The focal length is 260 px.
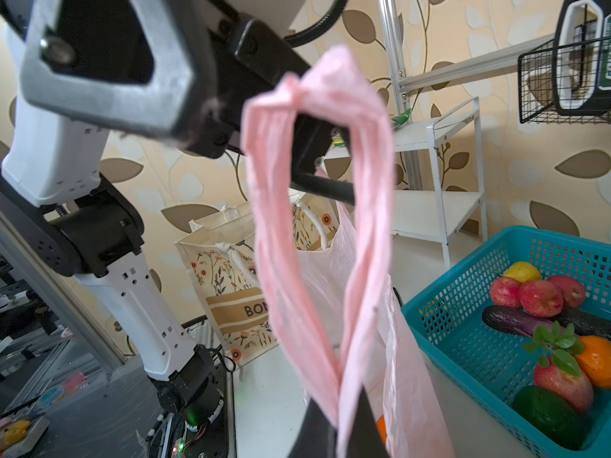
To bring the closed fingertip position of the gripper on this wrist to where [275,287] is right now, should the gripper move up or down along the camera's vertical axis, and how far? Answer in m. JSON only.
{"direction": "up", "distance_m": 0.034}

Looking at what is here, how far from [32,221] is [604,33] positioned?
634 millimetres

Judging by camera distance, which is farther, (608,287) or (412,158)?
(412,158)

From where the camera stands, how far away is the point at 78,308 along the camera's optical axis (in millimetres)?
720

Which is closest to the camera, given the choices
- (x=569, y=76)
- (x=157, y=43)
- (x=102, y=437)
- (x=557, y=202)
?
(x=157, y=43)

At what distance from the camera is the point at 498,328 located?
41.8 cm

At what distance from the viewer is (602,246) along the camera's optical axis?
371 millimetres

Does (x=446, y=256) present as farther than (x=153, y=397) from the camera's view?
No

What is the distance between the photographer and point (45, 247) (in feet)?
1.050

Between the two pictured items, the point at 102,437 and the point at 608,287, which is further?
the point at 102,437

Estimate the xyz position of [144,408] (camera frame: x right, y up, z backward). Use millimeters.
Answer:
(-340, -360, -612)

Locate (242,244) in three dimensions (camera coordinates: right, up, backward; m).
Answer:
(-0.111, -0.026, -0.489)

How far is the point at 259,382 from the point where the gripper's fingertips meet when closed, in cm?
53.2

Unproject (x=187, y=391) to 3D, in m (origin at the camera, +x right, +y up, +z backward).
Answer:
(-0.181, -0.240, -0.439)

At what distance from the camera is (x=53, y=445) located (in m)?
0.623

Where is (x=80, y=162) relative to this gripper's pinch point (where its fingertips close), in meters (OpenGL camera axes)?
(-0.237, 0.112, -0.197)

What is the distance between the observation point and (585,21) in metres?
0.247

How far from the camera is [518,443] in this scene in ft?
0.967

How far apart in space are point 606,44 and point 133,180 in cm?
85.7

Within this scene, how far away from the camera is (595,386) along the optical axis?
0.299 m

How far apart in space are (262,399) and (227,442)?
0.263 feet

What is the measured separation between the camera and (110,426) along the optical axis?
60.6 cm

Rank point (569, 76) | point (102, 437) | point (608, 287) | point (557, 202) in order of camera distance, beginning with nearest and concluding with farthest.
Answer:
point (569, 76) → point (608, 287) → point (557, 202) → point (102, 437)

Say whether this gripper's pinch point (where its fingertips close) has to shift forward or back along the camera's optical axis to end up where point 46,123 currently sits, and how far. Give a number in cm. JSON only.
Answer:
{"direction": "forward", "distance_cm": 15.1}

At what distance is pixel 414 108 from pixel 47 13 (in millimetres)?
851

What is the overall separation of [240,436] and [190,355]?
0.540ft

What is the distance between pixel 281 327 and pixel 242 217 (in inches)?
25.17
